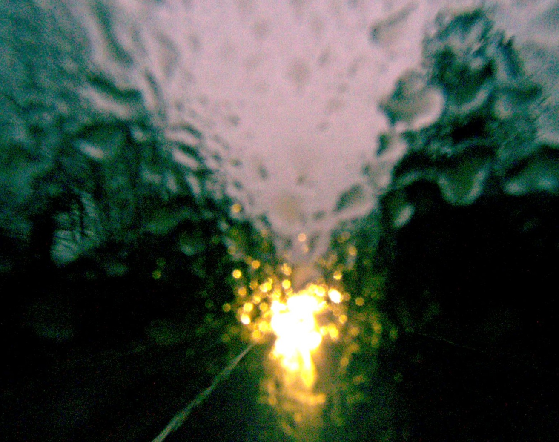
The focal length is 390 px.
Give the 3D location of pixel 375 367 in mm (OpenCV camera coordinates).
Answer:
(2194, 3304, 8353)

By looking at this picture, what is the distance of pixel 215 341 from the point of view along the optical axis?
14929 mm

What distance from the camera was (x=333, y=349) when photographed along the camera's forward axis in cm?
1121

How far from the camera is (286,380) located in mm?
7174

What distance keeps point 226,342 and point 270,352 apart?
351 cm

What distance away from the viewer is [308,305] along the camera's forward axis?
34093mm

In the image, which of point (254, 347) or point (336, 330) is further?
point (336, 330)

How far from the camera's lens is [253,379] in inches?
302

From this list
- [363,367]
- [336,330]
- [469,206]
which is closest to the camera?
[363,367]

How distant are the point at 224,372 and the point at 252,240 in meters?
69.7

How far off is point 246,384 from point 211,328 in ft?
48.2

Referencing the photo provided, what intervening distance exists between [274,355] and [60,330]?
902cm

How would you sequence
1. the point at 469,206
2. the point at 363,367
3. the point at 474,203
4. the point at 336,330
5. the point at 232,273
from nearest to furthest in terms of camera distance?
1. the point at 363,367
2. the point at 336,330
3. the point at 469,206
4. the point at 474,203
5. the point at 232,273

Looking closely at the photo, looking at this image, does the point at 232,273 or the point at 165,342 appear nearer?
the point at 165,342

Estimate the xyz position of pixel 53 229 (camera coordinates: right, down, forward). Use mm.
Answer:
(-8348, 350, 15037)

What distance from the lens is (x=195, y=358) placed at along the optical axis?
10954mm

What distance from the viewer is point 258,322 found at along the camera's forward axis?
25944 mm

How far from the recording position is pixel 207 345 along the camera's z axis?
13.9m

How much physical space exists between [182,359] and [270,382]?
4307mm

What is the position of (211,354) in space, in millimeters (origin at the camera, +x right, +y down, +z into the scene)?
(-2100, 4017, 11440)

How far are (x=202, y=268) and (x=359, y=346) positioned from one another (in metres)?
28.5

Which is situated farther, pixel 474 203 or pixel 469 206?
pixel 474 203

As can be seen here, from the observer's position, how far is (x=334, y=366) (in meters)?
8.43
